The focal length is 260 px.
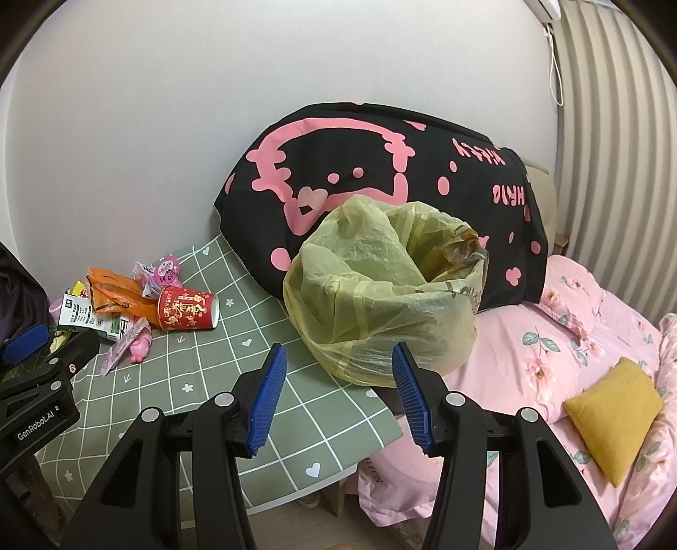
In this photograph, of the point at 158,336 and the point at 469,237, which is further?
the point at 158,336

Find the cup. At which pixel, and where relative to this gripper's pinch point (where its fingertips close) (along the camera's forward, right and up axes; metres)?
(188, 308), offset (0.196, -0.213, 0.003)

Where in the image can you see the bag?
(381, 296)

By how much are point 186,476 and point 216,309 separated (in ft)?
0.805

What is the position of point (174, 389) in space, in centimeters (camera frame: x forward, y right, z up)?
(25.2, -19.9, -12.7)

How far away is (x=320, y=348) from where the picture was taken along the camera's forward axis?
26.2cm

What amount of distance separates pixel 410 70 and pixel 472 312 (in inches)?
25.11

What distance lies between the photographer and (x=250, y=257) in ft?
1.241

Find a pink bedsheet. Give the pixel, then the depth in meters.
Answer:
[550,351], 0.479 meters

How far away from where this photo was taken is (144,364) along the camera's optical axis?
0.914 ft

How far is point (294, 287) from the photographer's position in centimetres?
32.6

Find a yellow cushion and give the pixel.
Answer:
[614, 408]

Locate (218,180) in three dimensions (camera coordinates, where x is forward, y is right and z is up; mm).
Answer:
(427, -225, 195)

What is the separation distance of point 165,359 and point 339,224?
30.9 cm

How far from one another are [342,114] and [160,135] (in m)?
0.349

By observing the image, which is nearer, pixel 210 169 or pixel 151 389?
pixel 151 389

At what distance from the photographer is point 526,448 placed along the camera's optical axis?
49 mm

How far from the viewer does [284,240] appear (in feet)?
1.328

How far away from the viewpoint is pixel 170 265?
1.267ft

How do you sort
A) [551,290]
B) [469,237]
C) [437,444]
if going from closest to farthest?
[437,444], [469,237], [551,290]

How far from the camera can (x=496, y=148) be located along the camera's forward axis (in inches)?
27.56
